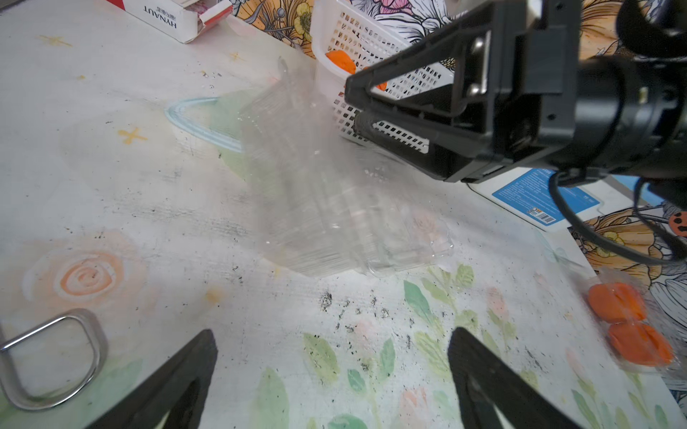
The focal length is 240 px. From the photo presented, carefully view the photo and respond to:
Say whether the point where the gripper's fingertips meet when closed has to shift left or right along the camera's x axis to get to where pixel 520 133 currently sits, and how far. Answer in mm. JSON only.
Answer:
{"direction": "right", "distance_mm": 99}

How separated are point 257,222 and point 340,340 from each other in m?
0.134

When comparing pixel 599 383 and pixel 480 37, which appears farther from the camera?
pixel 599 383

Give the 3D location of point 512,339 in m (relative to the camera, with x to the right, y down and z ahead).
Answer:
(0.242, 0.169, 0.330)

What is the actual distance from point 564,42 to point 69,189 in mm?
332

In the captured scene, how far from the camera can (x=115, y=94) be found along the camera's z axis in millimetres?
247

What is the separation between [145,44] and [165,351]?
0.337 meters

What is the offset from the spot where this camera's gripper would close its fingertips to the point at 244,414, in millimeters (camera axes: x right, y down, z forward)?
(-63, 84, 72)

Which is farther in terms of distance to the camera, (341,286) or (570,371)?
(570,371)

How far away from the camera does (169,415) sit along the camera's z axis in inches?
3.11

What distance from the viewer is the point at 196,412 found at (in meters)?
0.083

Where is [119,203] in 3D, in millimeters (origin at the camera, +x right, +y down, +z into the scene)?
(-179, -3, 199)

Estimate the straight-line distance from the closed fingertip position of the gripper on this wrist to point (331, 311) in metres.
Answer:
0.144

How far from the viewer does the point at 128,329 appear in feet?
0.534

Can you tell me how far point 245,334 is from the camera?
191 millimetres

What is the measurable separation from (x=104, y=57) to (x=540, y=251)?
2.520 ft

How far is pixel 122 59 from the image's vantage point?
0.274 meters

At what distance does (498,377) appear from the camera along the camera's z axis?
0.229ft

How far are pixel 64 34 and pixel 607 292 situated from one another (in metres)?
0.892

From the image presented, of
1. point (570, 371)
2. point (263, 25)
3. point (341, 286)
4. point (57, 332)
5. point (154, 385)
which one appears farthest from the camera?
point (263, 25)

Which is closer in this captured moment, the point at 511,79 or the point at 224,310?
the point at 511,79

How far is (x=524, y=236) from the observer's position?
1.672 ft

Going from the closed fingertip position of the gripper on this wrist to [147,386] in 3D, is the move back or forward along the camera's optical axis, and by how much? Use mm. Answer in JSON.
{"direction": "back", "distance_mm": 28}

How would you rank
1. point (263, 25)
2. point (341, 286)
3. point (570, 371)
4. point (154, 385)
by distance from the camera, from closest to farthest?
point (154, 385) → point (341, 286) → point (570, 371) → point (263, 25)

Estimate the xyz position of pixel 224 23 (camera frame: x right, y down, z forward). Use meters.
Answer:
(-0.187, -0.292, 0.406)

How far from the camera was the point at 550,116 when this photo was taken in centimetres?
11.7

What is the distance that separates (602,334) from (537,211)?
0.766 feet
